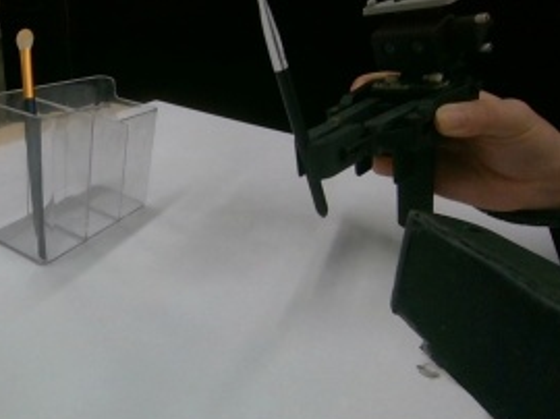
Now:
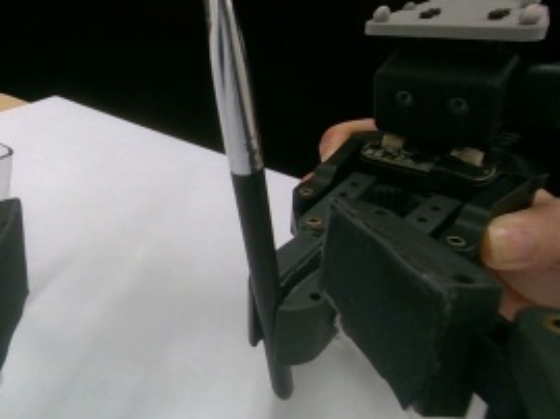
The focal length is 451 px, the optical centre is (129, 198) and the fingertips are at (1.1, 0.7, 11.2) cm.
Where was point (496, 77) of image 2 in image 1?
[433, 27]
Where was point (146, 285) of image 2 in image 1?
[237, 204]
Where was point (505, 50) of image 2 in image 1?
[442, 12]
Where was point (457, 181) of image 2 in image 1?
[423, 91]
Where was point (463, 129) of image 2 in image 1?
[424, 61]
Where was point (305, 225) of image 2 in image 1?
[328, 121]
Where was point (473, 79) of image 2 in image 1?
[421, 30]
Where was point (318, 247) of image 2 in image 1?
[335, 125]
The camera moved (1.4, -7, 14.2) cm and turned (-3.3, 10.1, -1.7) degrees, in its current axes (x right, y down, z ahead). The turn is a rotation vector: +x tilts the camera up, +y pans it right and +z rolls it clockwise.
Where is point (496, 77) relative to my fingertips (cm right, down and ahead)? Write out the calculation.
In image 1: (433, 27)
Lens distortion: small
Without the rotation = (433, 27) rotated by (3.3, -10.1, 1.7) degrees = (338, 22)
Parallax in x = 338 − 496 = -158 px
Pixels from centre = 338 − 129 = 209 px
Depth = (focal length × move right − pixels from centre × move ahead) ÷ parallax = (451 × 1.4 − 209 × 14.2) ÷ (-158) = (631.4 − 2967.8) ÷ (-158) = -2336.4 ÷ (-158) = 14.8 cm
Right of the camera ≈ 12.2 cm
Down from the camera ≈ -4.0 cm
Offset = (right, down, depth) − fingertips = (12.2, -4.0, 14.8) − (1.1, 0.7, 11.2) = (11.1, -4.7, 3.6) cm
Between the fingers? no
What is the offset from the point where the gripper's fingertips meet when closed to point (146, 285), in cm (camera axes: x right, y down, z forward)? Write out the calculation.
In image 1: (237, 204)
Lens distortion: small
Without the rotation = (237, 204) rotated by (3.3, -10.1, 1.7) degrees = (156, 180)
Parallax in y = 180 − 285 = -105 px
Pixels from centre = 180 − 198 = -18 px
Depth = (focal length × move down − pixels from centre × move ahead) ÷ parallax = (451 × (-7) − (-18) × 14.2) ÷ (-105) = (-3157 − (-255.6)) ÷ (-105) = -2901.4 ÷ (-105) = 27.6 cm
Right of the camera = (x − centre x) × depth ÷ focal length = (146 − 129) × 27.6 ÷ 451 = 1.0 cm
Down from the camera = (y − centre y) × depth ÷ focal length = (285 − 198) × 27.6 ÷ 451 = 5.3 cm
Offset = (right, down, depth) − fingertips = (1.0, 5.3, 27.6) − (1.1, 0.7, 11.2) = (-0.1, 4.6, 16.4) cm
Between the fingers? no
